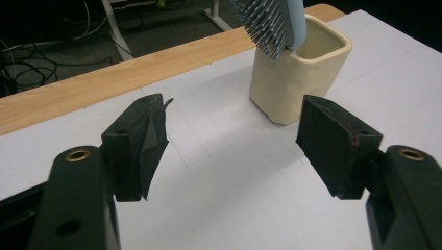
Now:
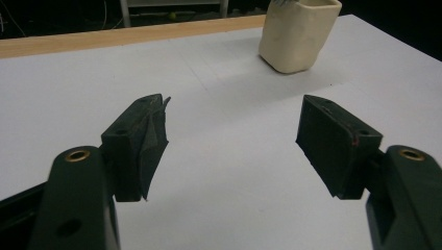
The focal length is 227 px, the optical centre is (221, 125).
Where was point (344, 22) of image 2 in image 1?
[352, 23]
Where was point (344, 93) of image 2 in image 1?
hidden
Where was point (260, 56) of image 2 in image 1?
[251, 100]
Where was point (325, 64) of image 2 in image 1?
[332, 97]
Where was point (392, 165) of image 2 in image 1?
on the gripper
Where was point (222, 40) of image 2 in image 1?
[206, 78]
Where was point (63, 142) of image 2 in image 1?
out of view
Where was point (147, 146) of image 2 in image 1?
on the gripper
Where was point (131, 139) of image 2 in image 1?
on the gripper
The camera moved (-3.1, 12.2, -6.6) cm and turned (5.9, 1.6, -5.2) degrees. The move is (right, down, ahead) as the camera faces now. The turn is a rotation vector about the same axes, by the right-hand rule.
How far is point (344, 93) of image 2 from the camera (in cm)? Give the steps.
Same point in image 1: hidden, so can't triangulate
Depth ≈ 36.1 cm
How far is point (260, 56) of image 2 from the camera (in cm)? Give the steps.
Same point in image 1: (251, 100)
Lens distortion: small
With the camera's turn undone = (251, 100) rotated by (-5.9, -1.6, 5.2) degrees = (245, 126)
Parallax in y = 126 - 56 = 70 px
Pixels from centre = 126 - 125 = 1 px
Depth = (focal length · move down - pixels from centre · move ahead) / parallax = (227 · 12.2 - 1 · (-6.6)) / 70 = (2769.4 - (-6.6)) / 70 = 2776 / 70 = 39.7 cm
